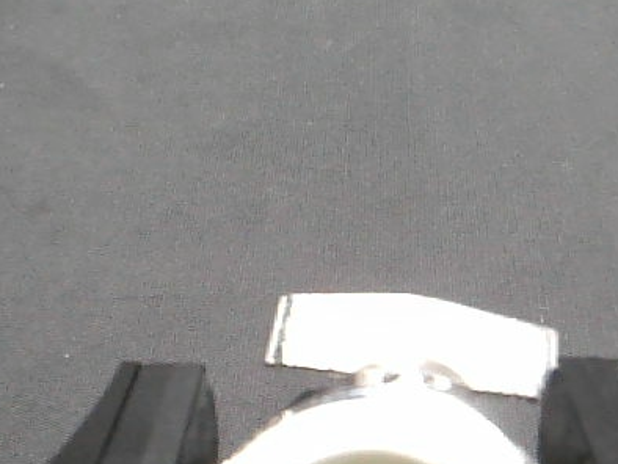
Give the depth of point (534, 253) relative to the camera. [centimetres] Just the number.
47

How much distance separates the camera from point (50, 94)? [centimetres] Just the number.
59

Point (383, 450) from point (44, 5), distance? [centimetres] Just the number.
65

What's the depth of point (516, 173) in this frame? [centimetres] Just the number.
52

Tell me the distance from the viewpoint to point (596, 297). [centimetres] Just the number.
45

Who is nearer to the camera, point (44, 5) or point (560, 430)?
point (560, 430)

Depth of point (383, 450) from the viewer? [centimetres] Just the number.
9

